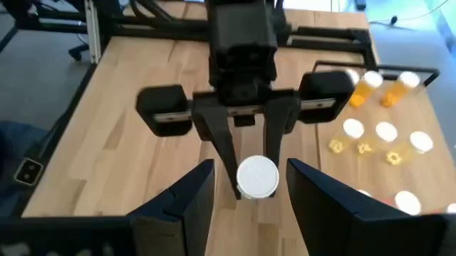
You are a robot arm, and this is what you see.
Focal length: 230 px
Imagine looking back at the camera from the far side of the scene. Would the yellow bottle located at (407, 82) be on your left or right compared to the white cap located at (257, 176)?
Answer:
Left
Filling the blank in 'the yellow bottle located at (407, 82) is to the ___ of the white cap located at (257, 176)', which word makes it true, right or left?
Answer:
Right
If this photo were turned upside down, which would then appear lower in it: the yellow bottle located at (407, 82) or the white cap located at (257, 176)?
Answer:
The yellow bottle
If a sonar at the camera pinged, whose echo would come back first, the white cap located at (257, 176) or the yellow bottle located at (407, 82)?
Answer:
The white cap
